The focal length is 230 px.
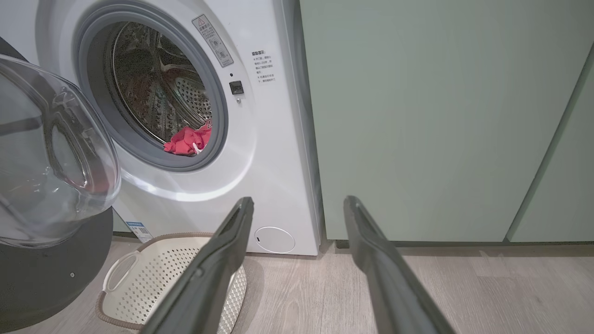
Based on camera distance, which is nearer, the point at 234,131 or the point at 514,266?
the point at 234,131

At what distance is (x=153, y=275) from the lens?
2.096 feet

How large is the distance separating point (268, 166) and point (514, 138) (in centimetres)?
46.9

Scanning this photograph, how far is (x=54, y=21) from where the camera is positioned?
403mm

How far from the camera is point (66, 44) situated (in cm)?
42.8

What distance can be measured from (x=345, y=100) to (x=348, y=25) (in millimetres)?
112

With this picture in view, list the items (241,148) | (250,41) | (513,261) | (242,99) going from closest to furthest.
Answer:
(250,41), (242,99), (241,148), (513,261)

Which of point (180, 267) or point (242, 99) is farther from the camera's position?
point (180, 267)

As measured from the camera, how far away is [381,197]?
0.514m

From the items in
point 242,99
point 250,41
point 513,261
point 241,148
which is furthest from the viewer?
point 513,261

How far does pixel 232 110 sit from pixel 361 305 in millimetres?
539

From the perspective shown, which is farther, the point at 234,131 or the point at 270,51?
the point at 234,131

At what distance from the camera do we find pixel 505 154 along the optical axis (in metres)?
0.413

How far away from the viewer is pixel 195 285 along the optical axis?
6.5cm

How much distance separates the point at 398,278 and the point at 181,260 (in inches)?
29.15

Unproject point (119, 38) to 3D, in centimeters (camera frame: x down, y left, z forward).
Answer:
(-32.1, 38.4, 46.8)

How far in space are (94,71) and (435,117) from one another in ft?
2.312

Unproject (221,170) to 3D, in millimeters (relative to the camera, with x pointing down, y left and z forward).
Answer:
(-39, 186, 552)

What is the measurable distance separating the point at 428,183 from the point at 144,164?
69.0 centimetres

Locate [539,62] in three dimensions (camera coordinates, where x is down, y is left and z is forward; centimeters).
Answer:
(-19.1, -37.2, 32.3)

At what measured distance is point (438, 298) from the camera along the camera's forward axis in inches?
21.21

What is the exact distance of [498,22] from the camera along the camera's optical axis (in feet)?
1.002

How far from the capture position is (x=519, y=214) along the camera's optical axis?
0.486 metres
